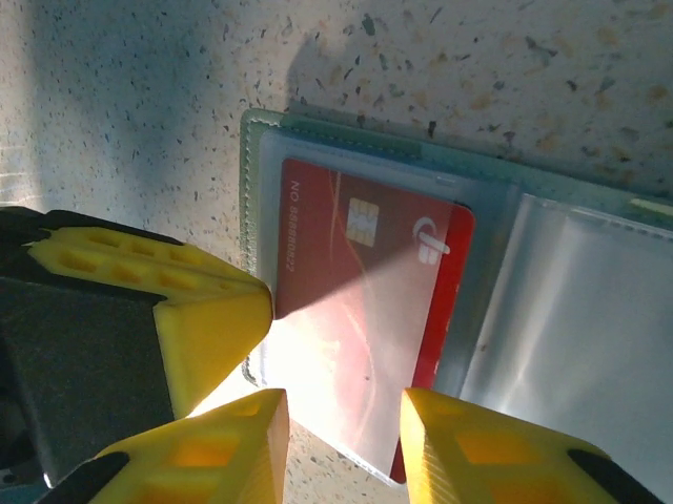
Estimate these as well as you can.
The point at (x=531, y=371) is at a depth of nine centimetres.
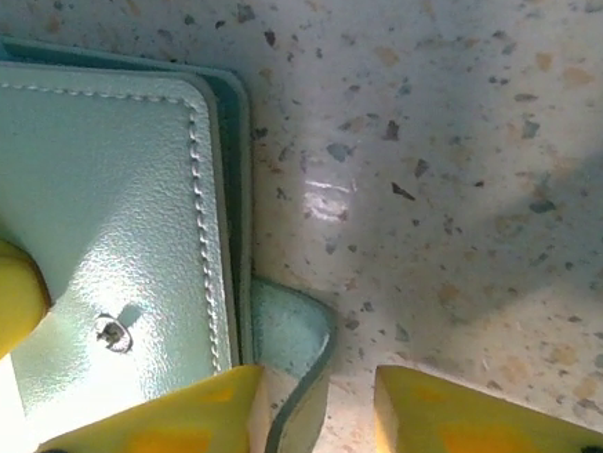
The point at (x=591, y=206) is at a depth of seven centimetres.
